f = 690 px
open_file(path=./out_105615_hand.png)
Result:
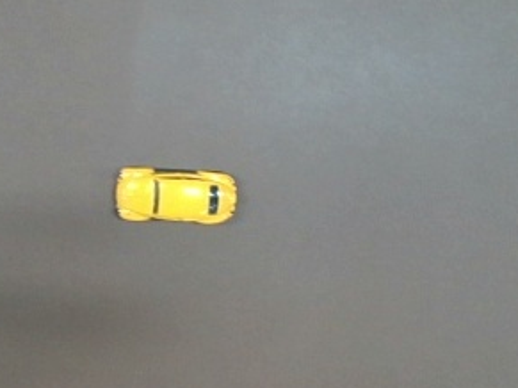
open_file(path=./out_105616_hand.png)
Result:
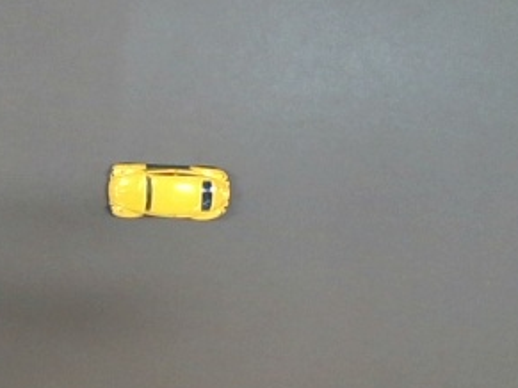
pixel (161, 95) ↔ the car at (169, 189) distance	8.8 centimeters
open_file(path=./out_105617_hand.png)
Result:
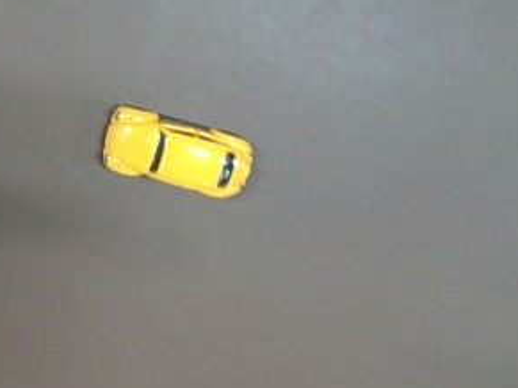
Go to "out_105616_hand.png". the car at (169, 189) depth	57.5 centimeters
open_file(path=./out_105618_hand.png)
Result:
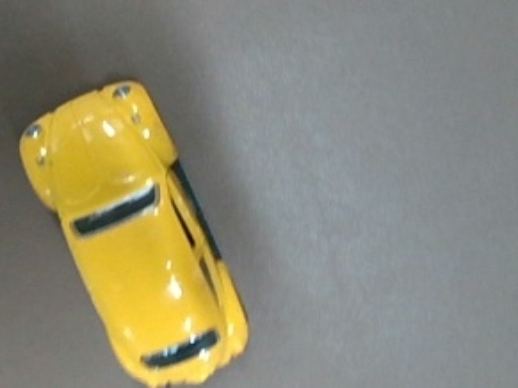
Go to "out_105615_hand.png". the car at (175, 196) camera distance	58.2 centimeters
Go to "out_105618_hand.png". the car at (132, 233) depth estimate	19.4 centimeters
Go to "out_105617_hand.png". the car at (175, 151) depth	46.2 centimeters
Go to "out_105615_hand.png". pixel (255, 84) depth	61.5 centimeters
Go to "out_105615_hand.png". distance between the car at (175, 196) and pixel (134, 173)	4.2 centimeters
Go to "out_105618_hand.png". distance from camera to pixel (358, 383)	25.1 centimeters
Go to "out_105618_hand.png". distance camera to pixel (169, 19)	22.4 centimeters
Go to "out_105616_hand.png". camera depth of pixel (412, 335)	64.5 centimeters
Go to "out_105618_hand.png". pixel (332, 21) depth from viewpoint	23.1 centimeters
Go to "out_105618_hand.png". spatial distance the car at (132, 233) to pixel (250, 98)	6.5 centimeters
